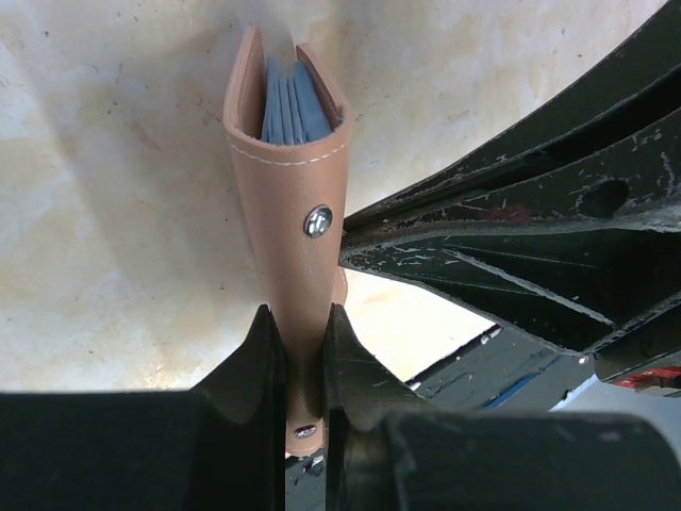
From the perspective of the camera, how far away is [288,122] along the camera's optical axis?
0.303 feet

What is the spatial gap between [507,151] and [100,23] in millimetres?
110

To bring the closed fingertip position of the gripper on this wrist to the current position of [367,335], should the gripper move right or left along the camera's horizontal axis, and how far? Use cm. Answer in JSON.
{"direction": "right", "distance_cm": 2.4}

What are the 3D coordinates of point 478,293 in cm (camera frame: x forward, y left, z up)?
(14.7, -4.3, -1.2)

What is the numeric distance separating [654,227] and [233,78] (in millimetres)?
89

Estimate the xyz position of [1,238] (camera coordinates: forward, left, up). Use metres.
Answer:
(0.121, 0.095, 0.005)

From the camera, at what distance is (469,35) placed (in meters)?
0.189

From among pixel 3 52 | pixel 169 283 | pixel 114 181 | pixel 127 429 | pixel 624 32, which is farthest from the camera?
pixel 624 32

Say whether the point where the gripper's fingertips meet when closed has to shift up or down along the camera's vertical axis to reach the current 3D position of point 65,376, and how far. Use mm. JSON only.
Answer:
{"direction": "down", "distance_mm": 21}

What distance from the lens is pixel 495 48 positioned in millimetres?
199

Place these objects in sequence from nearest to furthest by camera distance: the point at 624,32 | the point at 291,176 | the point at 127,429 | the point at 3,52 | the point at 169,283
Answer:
the point at 127,429 < the point at 291,176 < the point at 3,52 < the point at 169,283 < the point at 624,32

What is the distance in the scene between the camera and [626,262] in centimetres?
12.3

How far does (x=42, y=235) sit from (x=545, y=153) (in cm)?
13.6

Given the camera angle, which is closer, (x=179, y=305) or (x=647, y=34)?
(x=647, y=34)

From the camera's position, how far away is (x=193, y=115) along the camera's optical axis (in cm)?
13.8

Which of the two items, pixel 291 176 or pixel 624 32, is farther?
pixel 624 32

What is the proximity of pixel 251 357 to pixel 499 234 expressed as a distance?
6.4 cm

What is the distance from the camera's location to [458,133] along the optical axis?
0.678ft

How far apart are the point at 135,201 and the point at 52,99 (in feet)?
0.118

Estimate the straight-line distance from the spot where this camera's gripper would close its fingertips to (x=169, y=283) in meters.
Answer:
0.049

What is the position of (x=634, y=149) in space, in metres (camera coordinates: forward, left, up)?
(0.092, -0.056, 0.020)

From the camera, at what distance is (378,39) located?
16.6 centimetres

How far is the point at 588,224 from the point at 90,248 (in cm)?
13.3

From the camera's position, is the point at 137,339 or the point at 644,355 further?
the point at 137,339

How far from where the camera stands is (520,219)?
0.106 metres

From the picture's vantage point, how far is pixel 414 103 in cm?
18.7

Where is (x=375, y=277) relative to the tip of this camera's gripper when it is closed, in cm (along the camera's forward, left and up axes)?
(6.3, -2.7, 0.9)
